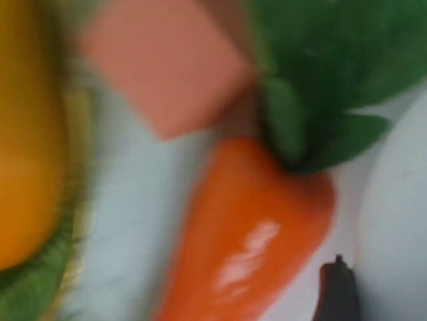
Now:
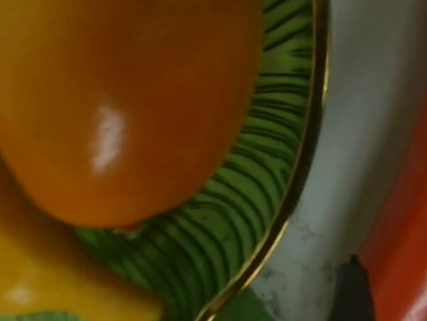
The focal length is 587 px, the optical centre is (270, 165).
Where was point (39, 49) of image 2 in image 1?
out of view
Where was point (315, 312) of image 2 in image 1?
out of view
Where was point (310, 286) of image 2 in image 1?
out of view
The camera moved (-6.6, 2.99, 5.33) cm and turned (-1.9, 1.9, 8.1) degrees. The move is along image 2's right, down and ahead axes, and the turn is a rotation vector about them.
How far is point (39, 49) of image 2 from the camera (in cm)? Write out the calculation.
Match in image 1: out of view, so can't triangulate
Estimated depth ≈ 11.5 cm
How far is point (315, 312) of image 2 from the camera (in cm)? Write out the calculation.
Match in image 1: out of view, so can't triangulate
Estimated depth ≈ 18.0 cm
